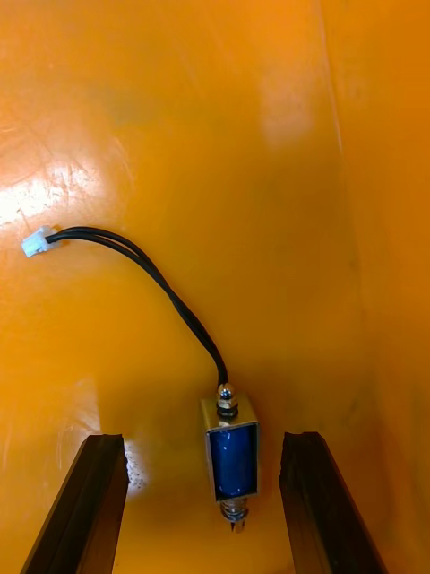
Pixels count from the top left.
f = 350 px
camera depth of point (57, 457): 11 centimetres.
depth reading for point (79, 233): 9 centimetres.
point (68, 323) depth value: 10 centimetres.
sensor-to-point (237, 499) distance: 11 centimetres.
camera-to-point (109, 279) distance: 10 centimetres.
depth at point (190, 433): 11 centimetres.
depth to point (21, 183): 9 centimetres.
